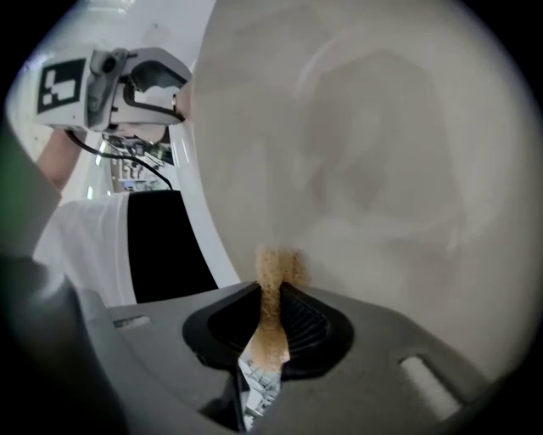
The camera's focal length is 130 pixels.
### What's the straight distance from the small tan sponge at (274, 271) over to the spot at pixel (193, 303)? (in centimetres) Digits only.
6.4

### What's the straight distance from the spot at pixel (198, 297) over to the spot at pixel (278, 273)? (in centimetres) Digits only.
6.3

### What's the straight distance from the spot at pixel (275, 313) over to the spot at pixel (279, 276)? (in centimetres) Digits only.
3.2

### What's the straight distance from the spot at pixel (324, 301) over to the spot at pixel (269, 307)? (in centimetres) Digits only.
5.2

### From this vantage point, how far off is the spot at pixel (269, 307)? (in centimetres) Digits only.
9.4

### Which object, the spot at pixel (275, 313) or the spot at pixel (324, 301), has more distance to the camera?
spot at pixel (275, 313)

